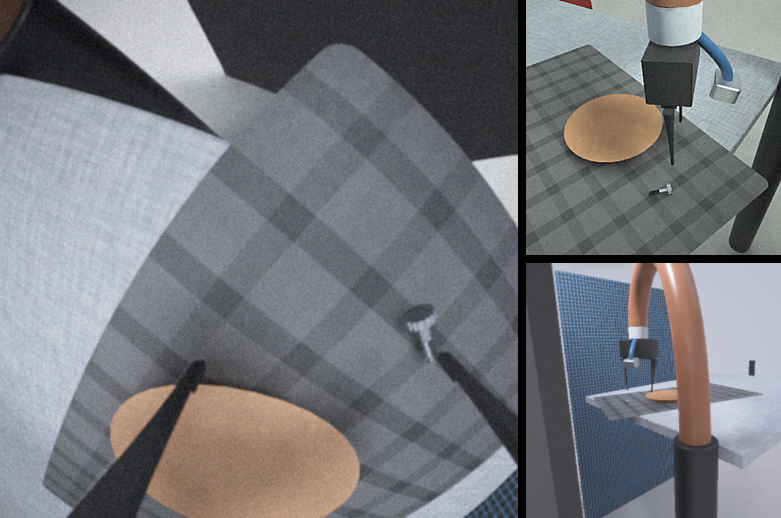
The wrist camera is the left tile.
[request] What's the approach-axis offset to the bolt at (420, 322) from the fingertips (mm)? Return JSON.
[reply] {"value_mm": 40}
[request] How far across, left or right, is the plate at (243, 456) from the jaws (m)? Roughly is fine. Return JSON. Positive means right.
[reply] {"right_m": -0.05}
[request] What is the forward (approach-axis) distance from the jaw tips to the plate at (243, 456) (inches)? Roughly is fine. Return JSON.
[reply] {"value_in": 2}
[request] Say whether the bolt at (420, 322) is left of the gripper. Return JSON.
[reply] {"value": false}
